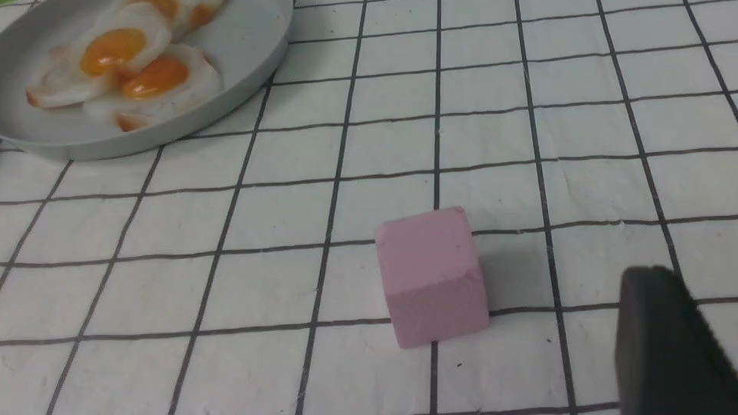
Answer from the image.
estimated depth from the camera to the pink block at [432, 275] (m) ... 0.239
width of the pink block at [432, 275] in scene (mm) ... 34
